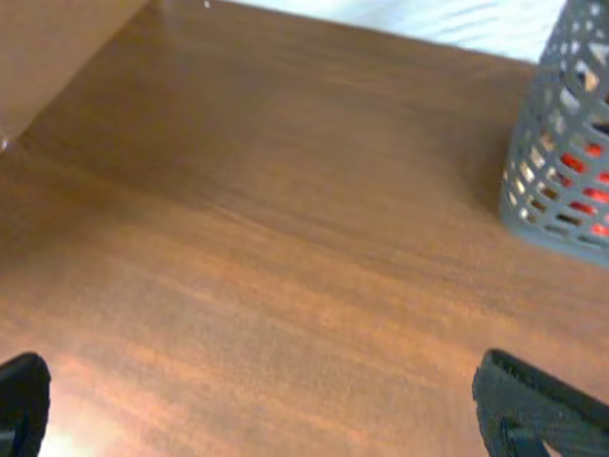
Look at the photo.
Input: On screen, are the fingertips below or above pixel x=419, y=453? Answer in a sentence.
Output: In the camera image, the fingertips are above pixel x=419, y=453.
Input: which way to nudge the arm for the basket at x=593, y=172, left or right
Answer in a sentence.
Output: Relative to my fingers, the basket at x=593, y=172 is on my right.
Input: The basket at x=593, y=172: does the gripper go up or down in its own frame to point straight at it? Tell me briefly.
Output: It's down in the gripper's frame.
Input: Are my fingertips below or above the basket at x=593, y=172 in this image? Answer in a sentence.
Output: In the image, the fingertips are below the basket at x=593, y=172.
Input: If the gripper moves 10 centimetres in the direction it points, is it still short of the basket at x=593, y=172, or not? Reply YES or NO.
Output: YES
